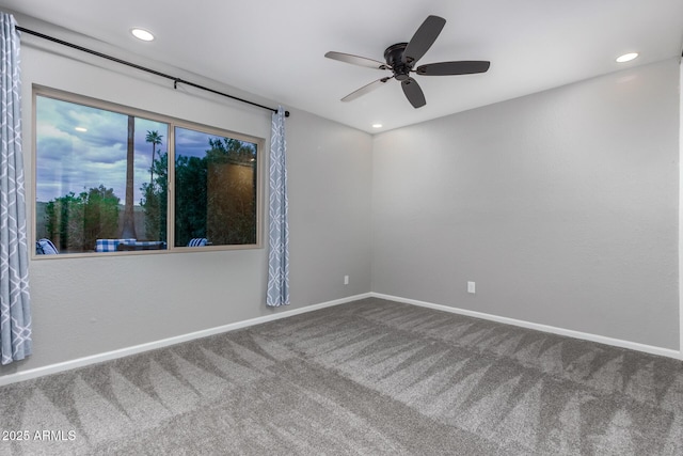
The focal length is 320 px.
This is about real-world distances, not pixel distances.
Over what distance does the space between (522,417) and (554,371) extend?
0.84 metres

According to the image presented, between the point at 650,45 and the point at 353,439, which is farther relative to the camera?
the point at 650,45

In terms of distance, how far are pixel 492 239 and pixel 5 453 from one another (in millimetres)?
4225

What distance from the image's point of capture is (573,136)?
3279 millimetres

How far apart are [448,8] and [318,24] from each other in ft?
2.96

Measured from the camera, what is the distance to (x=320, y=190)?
170 inches

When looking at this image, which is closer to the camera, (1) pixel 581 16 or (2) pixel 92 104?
(1) pixel 581 16

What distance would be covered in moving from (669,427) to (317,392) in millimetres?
2033

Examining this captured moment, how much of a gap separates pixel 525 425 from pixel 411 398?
2.13 ft

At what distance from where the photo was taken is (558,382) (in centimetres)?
233

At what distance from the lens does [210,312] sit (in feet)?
10.8

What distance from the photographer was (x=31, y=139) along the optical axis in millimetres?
2359

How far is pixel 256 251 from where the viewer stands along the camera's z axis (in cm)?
367

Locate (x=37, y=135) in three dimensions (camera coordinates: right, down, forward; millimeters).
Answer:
(-2289, -700, 2438)

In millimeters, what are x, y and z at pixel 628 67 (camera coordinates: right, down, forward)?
(2615, -1461, 2951)

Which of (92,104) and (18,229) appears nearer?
(18,229)

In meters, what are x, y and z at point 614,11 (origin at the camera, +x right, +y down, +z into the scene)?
(1.82, -1.44, 2.16)

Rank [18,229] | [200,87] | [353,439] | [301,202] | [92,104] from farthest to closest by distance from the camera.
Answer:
[301,202] → [200,87] → [92,104] → [18,229] → [353,439]

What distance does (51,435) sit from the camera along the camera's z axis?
1.71 meters

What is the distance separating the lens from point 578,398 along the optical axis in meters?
2.11

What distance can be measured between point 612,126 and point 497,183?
3.69 feet

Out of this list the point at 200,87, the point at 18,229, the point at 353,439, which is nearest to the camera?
the point at 353,439

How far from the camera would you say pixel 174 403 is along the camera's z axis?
2020 millimetres
